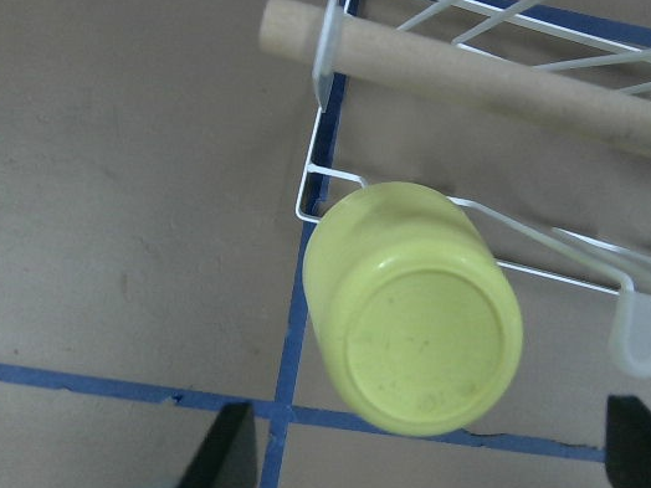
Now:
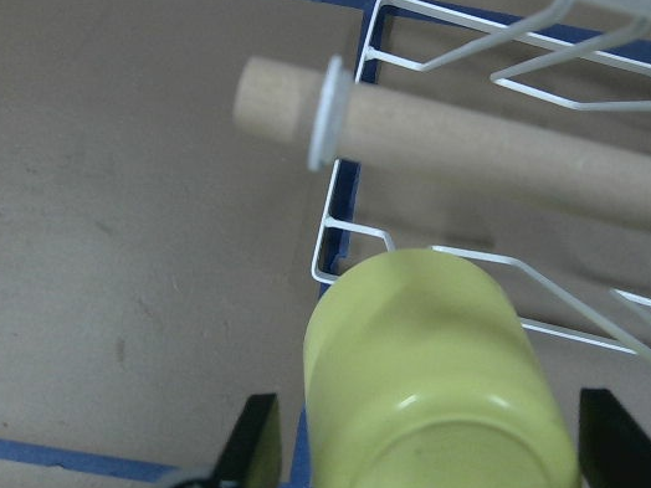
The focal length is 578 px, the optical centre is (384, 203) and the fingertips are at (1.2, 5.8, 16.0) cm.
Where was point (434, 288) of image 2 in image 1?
[404, 201]
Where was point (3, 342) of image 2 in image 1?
[14, 276]
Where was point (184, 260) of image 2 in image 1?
[181, 202]
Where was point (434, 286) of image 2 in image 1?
[405, 200]
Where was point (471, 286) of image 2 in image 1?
[432, 199]
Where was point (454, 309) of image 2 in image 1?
[418, 211]
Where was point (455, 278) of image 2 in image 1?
[421, 195]
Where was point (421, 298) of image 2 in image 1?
[395, 207]
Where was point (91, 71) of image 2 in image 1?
[98, 31]
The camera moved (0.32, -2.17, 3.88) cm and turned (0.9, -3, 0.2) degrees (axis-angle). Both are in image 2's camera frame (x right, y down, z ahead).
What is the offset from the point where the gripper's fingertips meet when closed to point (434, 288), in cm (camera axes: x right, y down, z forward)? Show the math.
Same point in image 1: (404, 201)
Lens distortion: small
Without the rotation = (404, 201) rotated by (-0.9, 3, -0.2) degrees = (434, 210)
Shift in y = 210 − 288 = -78 px
Pixels from centre = 210 − 203 = 7 px
Depth = (focal length × move down − pixels from centre × move ahead) / shift = (578 × (-2.17) − 7 × 3.88) / (-78) = (-1254.26 − 27.16) / (-78) = -1281.42 / (-78) = 16.4 cm
Right of the camera = (x − centre x) × depth / focal length = (434 − 384) × 16.4 / 578 = 1.4 cm
Down from the camera = (y − centre y) × depth / focal length = (288 − 203) × 16.4 / 578 = 2.4 cm
From the fingertips = (right, down, depth) − fingertips = (1.4, 2.4, 16.4) − (1.2, 5.8, 16.0) = (0.2, -3.4, 0.4) cm
If I closed now, would that point be between the fingertips? no
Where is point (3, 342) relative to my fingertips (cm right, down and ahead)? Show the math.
Same point in image 1: (14, 276)
Lens distortion: small
Without the rotation = (14, 276) rotated by (-0.9, 3, -0.2) degrees = (55, 284)
Shift in y = 284 − 342 = -58 px
Pixels from centre = 284 − 203 = 81 px
Depth = (focal length × move down − pixels from centre × move ahead) / shift = (578 × (-2.17) − 81 × 3.88) / (-58) = (-1254.26 − 314.28) / (-58) = -1568.54 / (-58) = 27.0 cm
Right of the camera = (x − centre x) × depth / focal length = (3 − 384) × 27.0 / 578 = -17.8 cm
Down from the camera = (y − centre y) × depth / focal length = (342 − 203) × 27.0 / 578 = 6.5 cm
From the fingertips = (right, down, depth) − fingertips = (-17.8, 6.5, 27.0) − (1.2, 5.8, 16.0) = (-19.0, 0.7, 11.0) cm
If I closed now, would that point be between the fingertips? no
